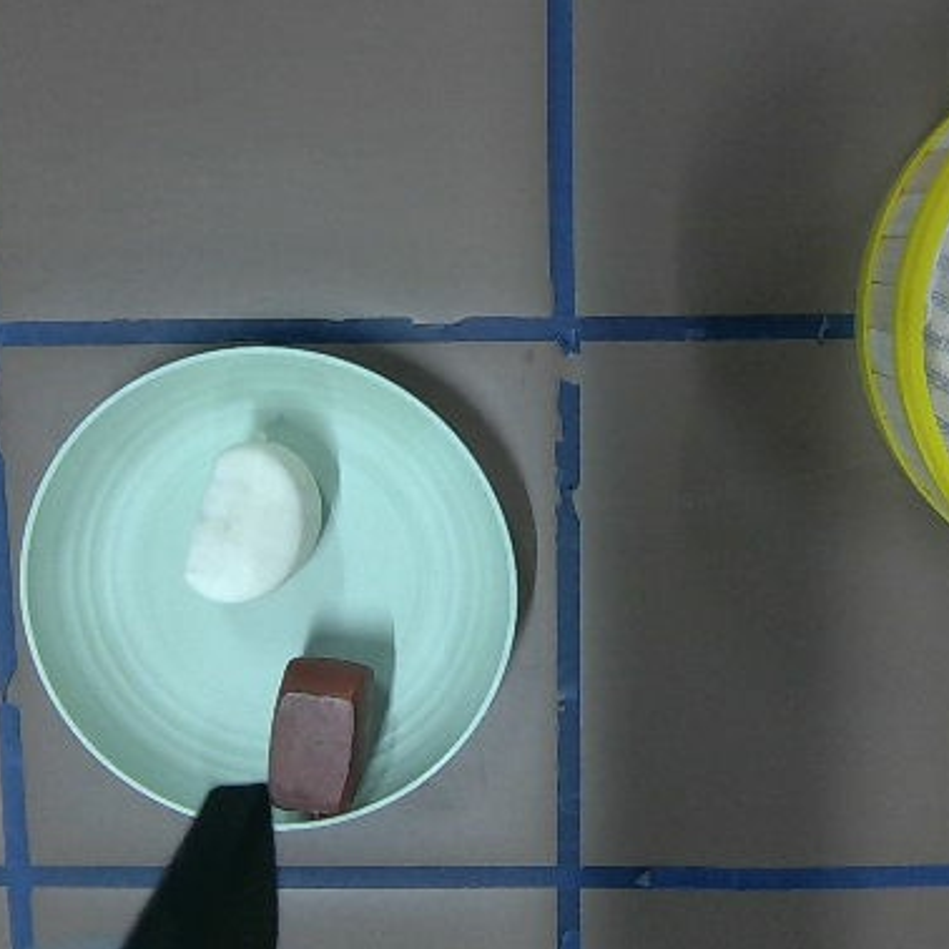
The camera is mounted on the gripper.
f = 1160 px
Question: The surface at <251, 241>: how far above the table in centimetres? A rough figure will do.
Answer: 0 centimeters

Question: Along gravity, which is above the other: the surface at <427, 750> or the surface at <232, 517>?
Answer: The surface at <232, 517>

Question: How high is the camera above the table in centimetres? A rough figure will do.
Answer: 48 centimeters

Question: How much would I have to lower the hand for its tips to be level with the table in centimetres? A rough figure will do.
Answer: 33 centimeters

